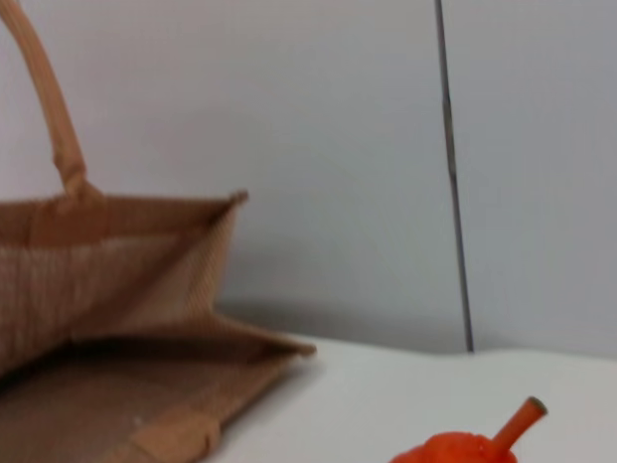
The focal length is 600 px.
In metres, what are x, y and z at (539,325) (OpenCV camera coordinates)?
(0.152, 0.062, 0.398)

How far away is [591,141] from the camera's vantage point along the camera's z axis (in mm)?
344

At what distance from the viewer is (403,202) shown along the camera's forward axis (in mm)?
411

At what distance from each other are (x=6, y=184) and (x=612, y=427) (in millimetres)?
630

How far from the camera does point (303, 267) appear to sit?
47.4 cm

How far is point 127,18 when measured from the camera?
1.641 ft

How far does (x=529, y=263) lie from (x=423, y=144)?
0.335ft

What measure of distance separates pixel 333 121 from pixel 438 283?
0.442 feet

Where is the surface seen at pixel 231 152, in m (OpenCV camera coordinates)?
(-0.061, -0.063, 0.478)

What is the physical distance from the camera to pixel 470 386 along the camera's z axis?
377 mm

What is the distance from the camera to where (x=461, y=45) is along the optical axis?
359 mm

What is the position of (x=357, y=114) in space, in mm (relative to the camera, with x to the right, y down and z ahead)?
(33, -79, 407)

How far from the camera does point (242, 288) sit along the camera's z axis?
0.519 m

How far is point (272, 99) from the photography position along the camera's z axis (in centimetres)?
44.0

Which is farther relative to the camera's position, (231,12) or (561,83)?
(231,12)

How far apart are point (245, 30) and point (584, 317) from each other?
11.82 inches

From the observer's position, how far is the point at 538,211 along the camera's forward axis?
372 millimetres

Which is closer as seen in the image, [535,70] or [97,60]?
[535,70]

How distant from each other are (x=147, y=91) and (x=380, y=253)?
0.243 meters

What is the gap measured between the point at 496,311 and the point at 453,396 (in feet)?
0.231
